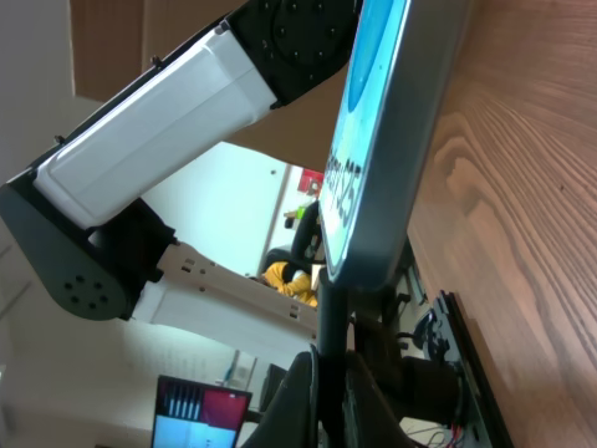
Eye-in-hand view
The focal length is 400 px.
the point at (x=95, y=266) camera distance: 31.1 centimeters
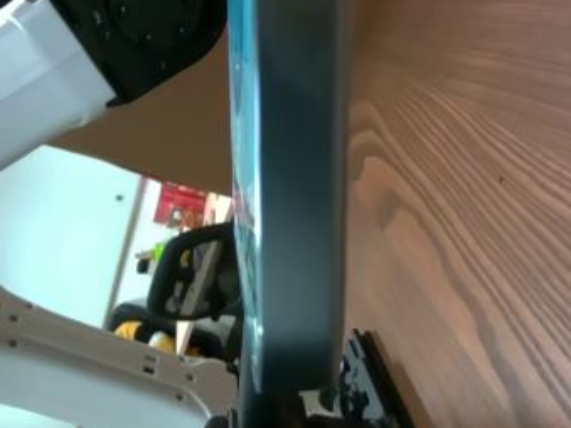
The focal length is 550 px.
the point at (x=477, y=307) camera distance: 41.2 centimeters
